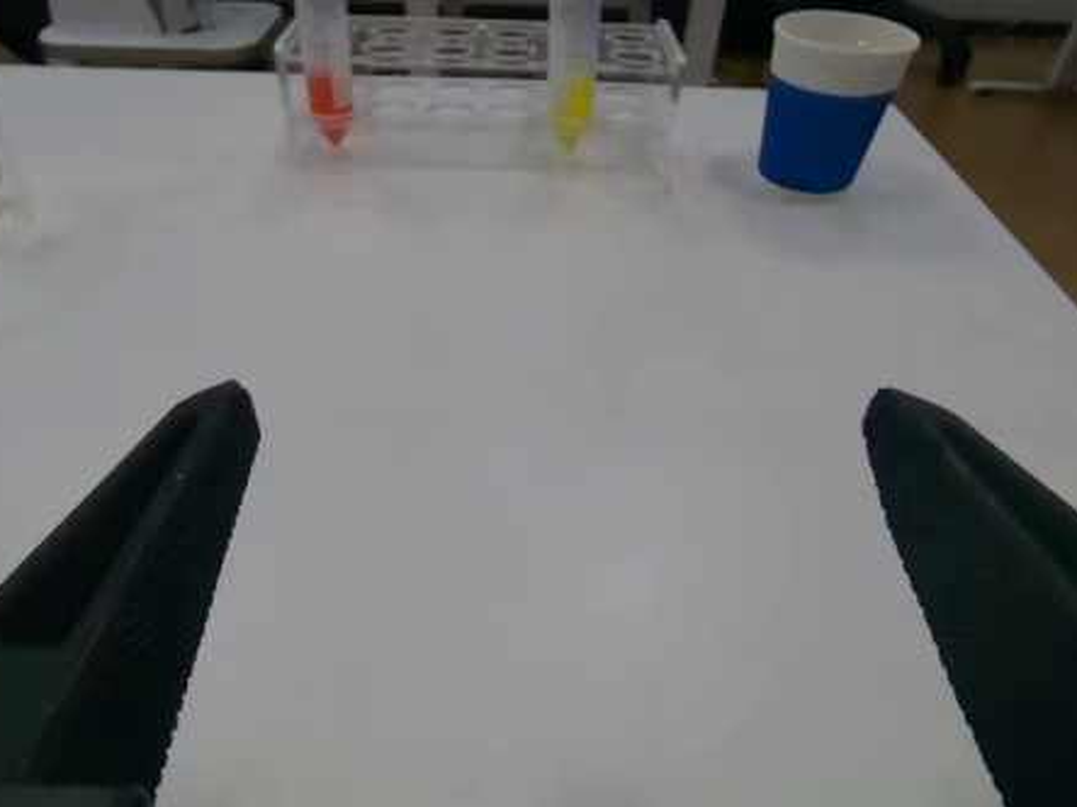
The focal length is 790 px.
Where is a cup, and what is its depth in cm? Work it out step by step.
Pixel: (839, 49)
Edges: (768, 94), (884, 111)
Size in pixels = sqrt((884 - 768)**2 + (111 - 94)**2) = 117 px
Physical size ~ 6.4 cm
Depth = focal length * physical size / size in pixels = 790 * 6.4 / 117 = 43.2 cm
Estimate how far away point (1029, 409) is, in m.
0.348
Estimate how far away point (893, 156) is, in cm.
53.6
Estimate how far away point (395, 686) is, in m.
0.246
